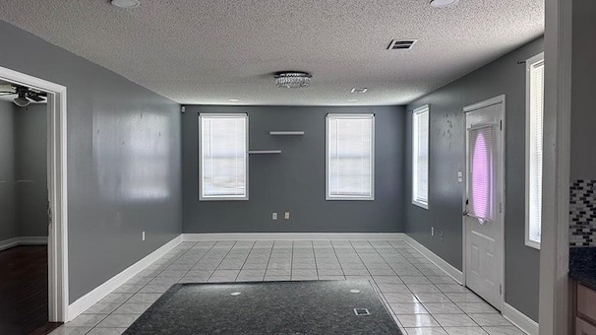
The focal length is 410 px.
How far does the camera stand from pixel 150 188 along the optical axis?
585 centimetres

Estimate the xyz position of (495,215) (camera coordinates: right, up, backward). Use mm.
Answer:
(1933, -468, -3957)

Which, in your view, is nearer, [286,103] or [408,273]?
[408,273]

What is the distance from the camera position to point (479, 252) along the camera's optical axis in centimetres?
434

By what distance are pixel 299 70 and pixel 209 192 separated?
382cm

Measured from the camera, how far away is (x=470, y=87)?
4544 mm

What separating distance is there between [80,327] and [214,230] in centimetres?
403

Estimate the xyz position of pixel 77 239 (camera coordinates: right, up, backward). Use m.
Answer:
(-2.07, -0.68, -3.83)

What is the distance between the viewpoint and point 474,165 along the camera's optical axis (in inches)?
175

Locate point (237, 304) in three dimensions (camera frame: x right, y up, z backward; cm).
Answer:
(-22, -50, -148)

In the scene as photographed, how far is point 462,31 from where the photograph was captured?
3073mm

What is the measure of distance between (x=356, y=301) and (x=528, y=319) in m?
2.68

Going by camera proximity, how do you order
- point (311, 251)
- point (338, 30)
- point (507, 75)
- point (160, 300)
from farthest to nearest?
point (311, 251) → point (507, 75) → point (338, 30) → point (160, 300)

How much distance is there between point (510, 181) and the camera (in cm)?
367

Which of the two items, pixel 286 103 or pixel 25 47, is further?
pixel 286 103

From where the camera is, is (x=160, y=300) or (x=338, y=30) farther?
(x=338, y=30)

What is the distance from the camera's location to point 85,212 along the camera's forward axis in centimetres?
398

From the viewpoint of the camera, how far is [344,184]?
25.0 feet

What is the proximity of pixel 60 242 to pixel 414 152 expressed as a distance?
537 centimetres

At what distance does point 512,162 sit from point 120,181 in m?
4.19

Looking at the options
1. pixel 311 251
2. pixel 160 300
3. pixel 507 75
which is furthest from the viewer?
pixel 311 251

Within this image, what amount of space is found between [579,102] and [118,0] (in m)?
2.63

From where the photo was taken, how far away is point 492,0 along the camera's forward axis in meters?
2.47
